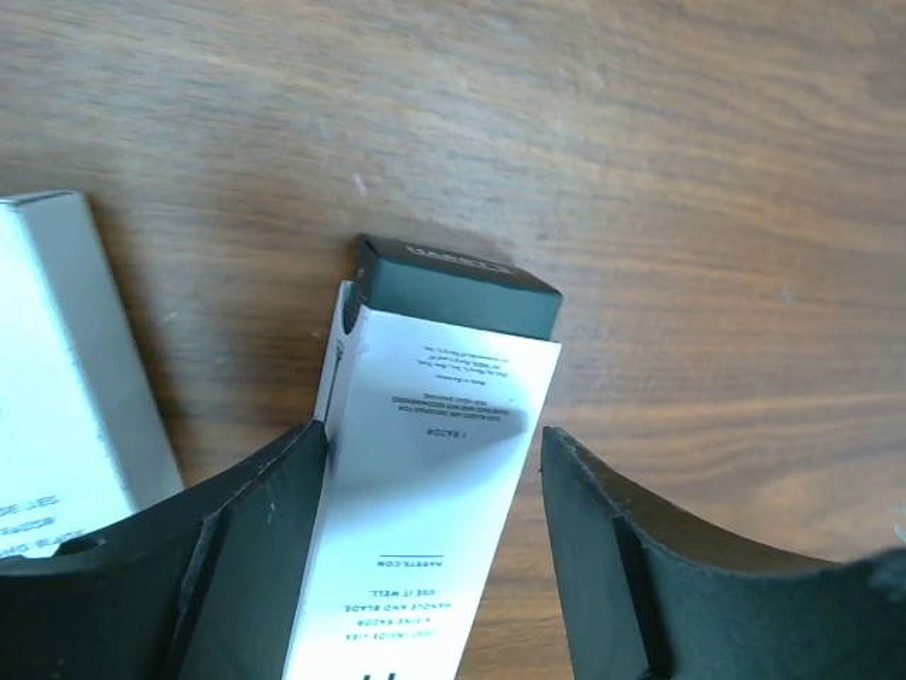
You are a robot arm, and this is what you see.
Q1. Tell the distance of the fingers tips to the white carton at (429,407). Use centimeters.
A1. approx 0.8 cm

